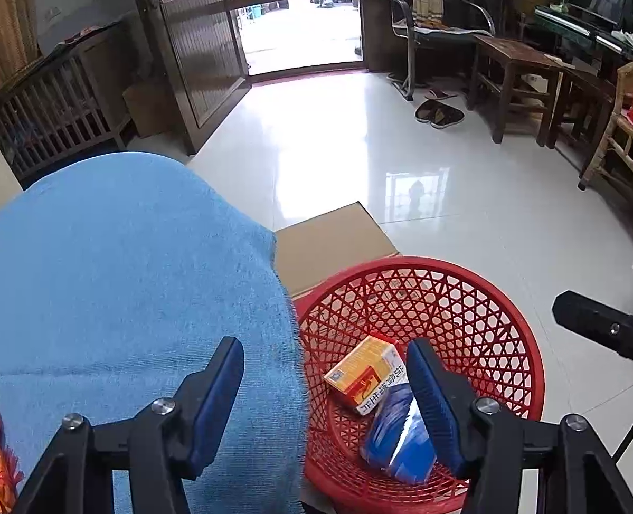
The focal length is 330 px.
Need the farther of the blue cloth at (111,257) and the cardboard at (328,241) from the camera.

The cardboard is further away.

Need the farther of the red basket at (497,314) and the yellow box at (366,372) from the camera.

The yellow box is further away.

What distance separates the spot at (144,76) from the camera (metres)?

Roughly 1.689 metres.

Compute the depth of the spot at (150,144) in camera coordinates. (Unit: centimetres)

The camera is 178.0 centimetres from the spot at (150,144).

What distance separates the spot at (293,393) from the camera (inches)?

The spot at (293,393) sits about 8.4 inches away.

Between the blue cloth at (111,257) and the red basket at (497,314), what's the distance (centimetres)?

I get 39.9 centimetres.

